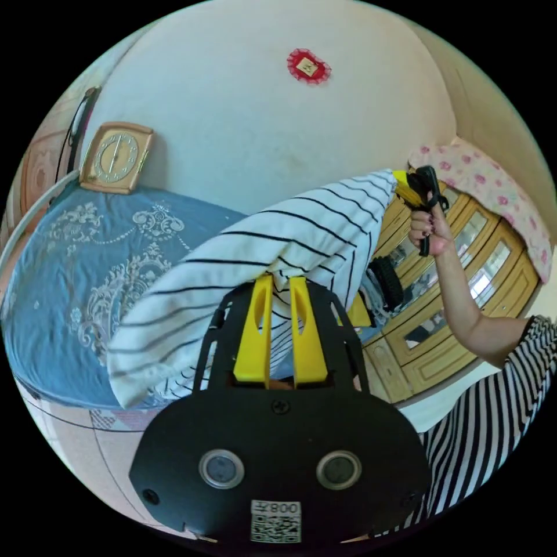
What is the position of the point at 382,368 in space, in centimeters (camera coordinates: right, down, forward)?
(142.4, 116.9, 186.9)

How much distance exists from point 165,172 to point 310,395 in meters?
1.479

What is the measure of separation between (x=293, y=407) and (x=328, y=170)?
6.153ft

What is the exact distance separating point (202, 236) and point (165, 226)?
0.240 m

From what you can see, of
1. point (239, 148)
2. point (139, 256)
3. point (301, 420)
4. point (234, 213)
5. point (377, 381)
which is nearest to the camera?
point (301, 420)

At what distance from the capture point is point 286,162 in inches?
47.29

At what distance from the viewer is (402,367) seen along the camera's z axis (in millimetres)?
1668

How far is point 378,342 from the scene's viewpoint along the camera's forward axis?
1.974 m

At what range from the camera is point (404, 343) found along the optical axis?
1724 mm

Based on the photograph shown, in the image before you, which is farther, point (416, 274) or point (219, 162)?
point (416, 274)

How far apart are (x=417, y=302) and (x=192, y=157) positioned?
9.335 ft

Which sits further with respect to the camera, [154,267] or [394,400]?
[394,400]

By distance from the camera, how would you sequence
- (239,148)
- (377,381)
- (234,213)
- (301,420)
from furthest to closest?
(377,381) → (234,213) → (239,148) → (301,420)

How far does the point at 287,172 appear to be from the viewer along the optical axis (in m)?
1.290

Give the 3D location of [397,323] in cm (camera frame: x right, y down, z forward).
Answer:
(158.1, 52.1, 186.1)

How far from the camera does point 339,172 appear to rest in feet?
4.757

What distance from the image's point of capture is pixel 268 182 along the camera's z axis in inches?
51.72

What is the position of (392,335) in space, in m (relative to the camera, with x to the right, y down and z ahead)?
(1.521, 0.688, 1.863)

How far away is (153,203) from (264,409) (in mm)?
1280

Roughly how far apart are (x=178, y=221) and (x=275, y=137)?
38.37 inches

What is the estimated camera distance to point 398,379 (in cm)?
166.4

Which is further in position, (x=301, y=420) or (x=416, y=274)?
(x=416, y=274)

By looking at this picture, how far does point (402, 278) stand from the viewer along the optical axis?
73.34 inches
